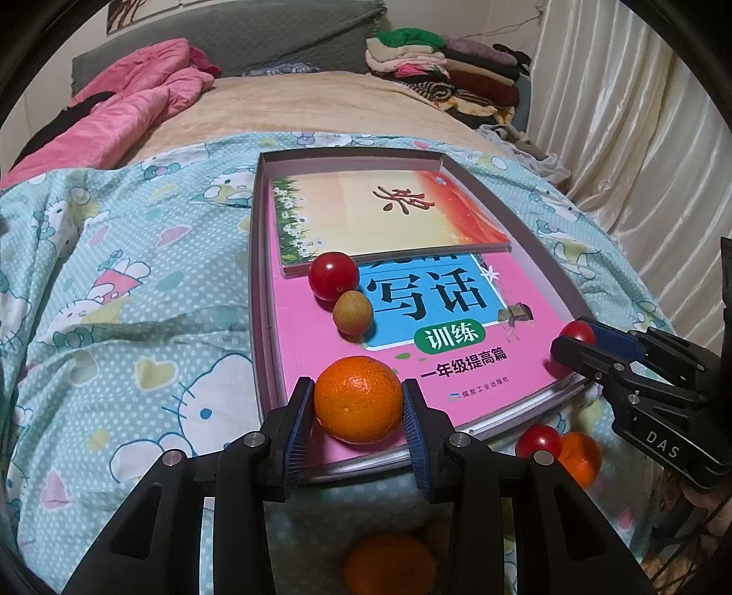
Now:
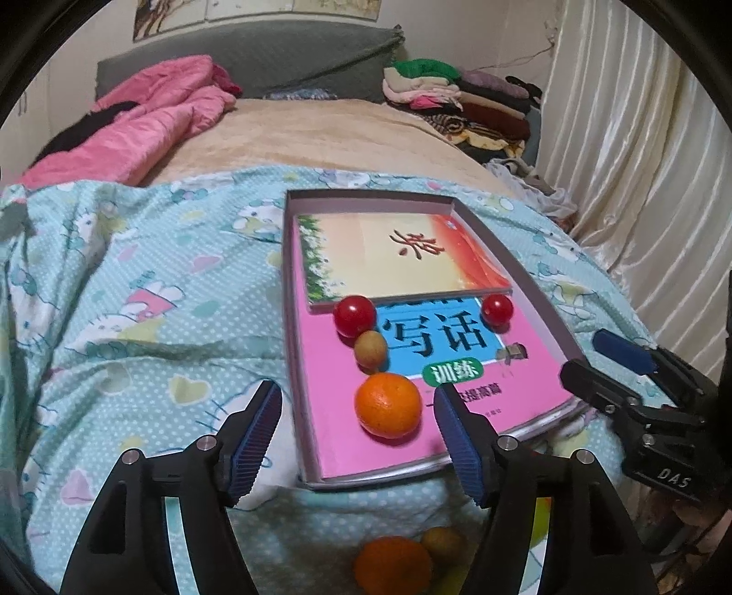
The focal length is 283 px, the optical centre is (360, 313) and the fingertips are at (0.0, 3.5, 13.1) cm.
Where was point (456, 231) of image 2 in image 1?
[446, 187]
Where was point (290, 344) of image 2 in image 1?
[257, 312]
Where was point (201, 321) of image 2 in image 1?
[163, 295]
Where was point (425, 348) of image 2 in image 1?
[416, 310]
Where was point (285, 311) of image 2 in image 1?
[253, 275]
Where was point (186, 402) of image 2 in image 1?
[152, 387]
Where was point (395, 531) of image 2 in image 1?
[390, 527]
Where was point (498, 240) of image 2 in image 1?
[493, 196]
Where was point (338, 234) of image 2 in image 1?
[316, 193]
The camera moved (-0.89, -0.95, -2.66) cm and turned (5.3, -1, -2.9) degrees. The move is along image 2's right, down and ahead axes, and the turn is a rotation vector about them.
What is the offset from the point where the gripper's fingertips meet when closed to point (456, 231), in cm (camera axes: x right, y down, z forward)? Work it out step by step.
In image 1: (446, 187)
Lens distortion: too large to triangulate
Depth ≈ 32.3 cm
Right of the camera ≈ 11.8 cm
Down from the camera ≈ -10.1 cm
From the fingertips = (right, down, depth) - fingertips = (11.8, -10.1, 32.3) - (0.0, 3.5, 13.1) = (11.8, -13.6, 19.2) cm
Is that point where the fingertips would close? no
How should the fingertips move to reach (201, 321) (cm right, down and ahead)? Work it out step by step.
In image 1: (163, 295)
Lens distortion: too large to triangulate
Depth ≈ 17.7 cm
Right of the camera ≈ -11.2 cm
Down from the camera ≈ 0.6 cm
From the fingertips = (right, down, depth) - fingertips = (-11.2, 0.6, 17.7) - (0.0, 3.5, 13.1) = (-11.2, -2.9, 4.6) cm
Is that point where the fingertips would close? no
